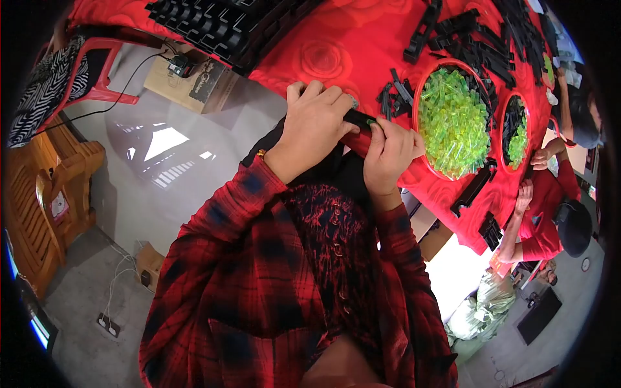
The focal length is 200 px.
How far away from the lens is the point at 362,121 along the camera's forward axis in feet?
1.01

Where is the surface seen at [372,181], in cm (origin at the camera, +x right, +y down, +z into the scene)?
(10.3, -1.9, 31.0)

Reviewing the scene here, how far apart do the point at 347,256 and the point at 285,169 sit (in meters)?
0.15

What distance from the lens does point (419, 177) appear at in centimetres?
37.0

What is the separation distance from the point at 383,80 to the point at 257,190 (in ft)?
0.91

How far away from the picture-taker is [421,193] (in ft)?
1.31

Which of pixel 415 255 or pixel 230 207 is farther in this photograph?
pixel 415 255

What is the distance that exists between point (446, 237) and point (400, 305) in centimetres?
105.5

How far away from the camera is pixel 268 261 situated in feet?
0.64

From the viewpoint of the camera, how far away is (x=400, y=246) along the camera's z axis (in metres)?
0.33

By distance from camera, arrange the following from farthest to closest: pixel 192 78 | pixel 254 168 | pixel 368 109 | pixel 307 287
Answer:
pixel 192 78
pixel 368 109
pixel 254 168
pixel 307 287

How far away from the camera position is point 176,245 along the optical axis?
0.758ft

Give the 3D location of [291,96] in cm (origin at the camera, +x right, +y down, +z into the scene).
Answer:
(-2.4, -13.4, 25.5)

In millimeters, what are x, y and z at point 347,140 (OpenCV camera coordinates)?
(73, -96, 356)

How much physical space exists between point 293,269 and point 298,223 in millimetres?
111

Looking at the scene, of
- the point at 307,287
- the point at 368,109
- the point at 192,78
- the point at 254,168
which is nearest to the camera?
the point at 307,287

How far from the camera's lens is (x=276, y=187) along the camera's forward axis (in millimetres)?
263

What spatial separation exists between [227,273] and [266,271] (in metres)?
0.05

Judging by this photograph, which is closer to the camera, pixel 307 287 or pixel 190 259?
pixel 307 287

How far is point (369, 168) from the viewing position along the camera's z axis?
0.30 meters

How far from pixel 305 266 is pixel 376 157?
0.632 feet

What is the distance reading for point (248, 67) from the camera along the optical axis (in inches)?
9.58

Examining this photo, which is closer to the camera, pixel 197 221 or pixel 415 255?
pixel 197 221
